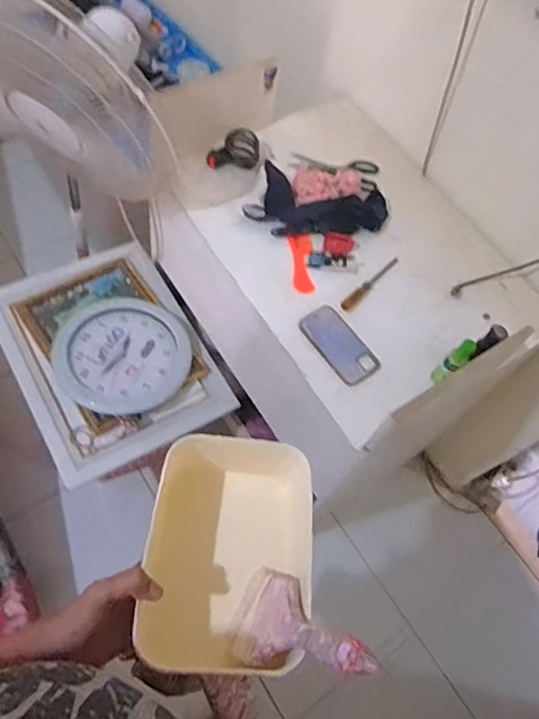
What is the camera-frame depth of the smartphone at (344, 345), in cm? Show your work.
Edges: (310, 312), (367, 379)
Real size parallel to the image plane ≈ 15.3 cm
Size in the image = sqrt((367 - 310)^2 + (379 - 312)^2) = 88 px
Focal length ≈ 540 px
Distance from the camera = focal length * real size / size in the image = 540 * 15.3 / 88 = 93.9 cm
